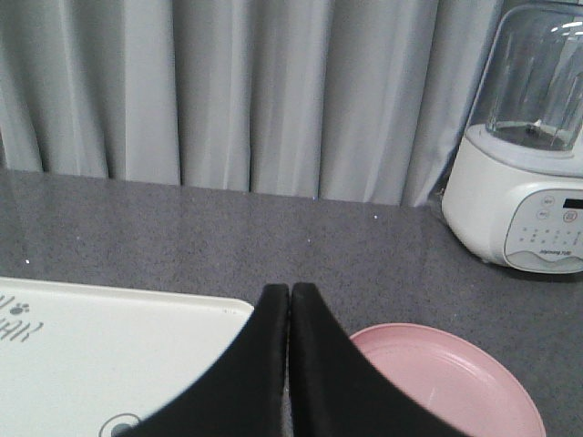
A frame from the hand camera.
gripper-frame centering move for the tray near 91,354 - 19.7cm left / 23.7cm down.
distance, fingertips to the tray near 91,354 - 41.4cm.
